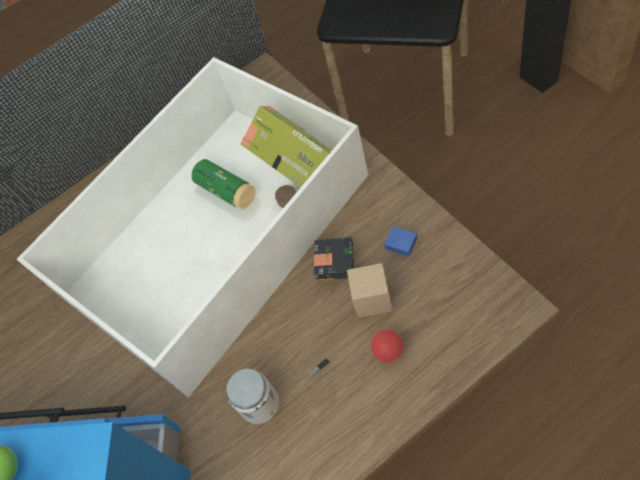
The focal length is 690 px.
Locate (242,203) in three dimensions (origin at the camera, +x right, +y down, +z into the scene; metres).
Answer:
(-0.168, -0.079, 1.493)

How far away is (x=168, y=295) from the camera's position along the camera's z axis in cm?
144.8

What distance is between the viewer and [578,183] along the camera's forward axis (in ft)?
7.409

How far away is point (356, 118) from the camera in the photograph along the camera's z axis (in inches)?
101.09

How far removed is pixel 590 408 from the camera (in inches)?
74.88

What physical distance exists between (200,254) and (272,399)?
0.393 m

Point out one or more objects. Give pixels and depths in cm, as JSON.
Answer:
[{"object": "block", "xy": [400, 241], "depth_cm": 138.6}]

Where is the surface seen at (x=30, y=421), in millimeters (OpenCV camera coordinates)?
(-572, 359, 1365)

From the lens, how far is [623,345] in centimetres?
197.1

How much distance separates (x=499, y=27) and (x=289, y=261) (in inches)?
67.03

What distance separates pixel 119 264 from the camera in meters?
1.511

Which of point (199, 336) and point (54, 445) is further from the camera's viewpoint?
point (199, 336)

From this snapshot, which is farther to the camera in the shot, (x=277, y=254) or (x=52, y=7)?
(x=52, y=7)

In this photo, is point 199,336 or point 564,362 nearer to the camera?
point 199,336

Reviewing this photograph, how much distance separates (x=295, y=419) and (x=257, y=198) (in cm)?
50.5

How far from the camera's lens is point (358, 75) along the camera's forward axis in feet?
8.768

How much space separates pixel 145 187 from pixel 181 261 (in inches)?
7.80

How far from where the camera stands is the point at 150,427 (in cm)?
122.1
